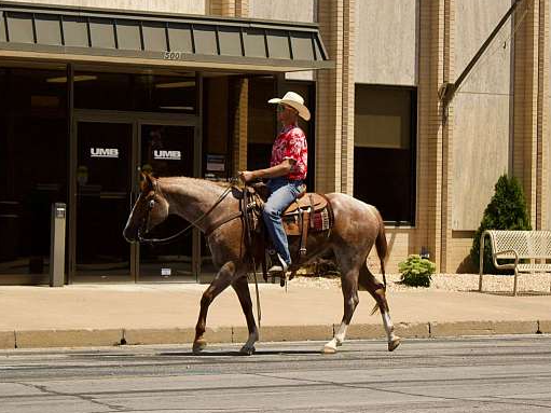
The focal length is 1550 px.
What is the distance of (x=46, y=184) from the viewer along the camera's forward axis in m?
23.5

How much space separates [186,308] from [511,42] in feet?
40.0

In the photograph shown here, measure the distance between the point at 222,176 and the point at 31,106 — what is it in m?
3.54

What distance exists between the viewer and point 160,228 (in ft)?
80.7

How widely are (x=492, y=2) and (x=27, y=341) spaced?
15484 millimetres

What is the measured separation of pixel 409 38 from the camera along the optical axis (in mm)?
28520

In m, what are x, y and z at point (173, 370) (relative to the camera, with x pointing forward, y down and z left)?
(13.84, 1.47, 0.92)

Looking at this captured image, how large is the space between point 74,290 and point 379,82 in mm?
8136

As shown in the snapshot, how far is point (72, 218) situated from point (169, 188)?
307 inches

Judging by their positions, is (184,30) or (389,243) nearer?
(184,30)

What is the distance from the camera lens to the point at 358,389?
1238 centimetres

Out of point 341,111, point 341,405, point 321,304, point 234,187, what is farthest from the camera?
point 341,111

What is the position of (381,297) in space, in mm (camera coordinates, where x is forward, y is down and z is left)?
(16570, 970, -1132)

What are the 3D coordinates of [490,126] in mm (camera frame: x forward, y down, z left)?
(29562, -1524, -4099)

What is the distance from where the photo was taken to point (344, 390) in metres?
12.3

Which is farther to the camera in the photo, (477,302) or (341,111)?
(341,111)

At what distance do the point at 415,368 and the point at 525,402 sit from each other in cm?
285

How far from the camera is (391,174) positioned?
1124 inches

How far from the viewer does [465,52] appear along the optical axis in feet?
95.3

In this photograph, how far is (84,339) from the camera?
55.2 ft

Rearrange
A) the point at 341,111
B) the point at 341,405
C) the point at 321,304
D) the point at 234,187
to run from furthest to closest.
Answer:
the point at 341,111, the point at 321,304, the point at 234,187, the point at 341,405

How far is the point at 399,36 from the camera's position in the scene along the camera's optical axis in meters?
28.4
